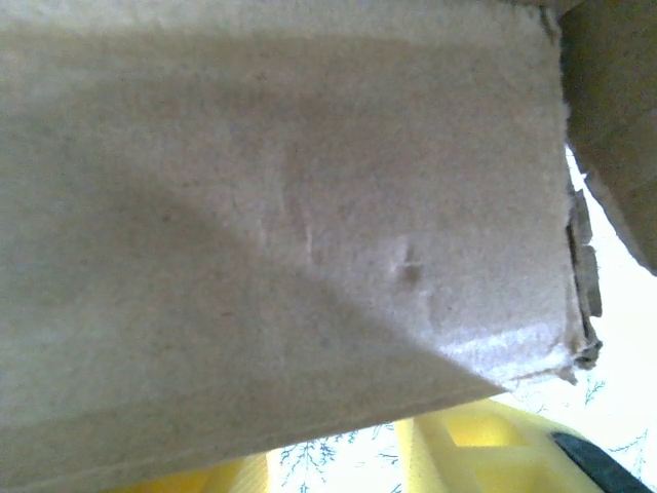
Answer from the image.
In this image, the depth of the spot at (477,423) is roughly 0.071 meters.
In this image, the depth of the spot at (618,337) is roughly 0.256 meters.
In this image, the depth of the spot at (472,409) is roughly 0.072 meters.
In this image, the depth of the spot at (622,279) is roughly 0.264 meters.
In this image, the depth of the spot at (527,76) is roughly 0.067 meters.
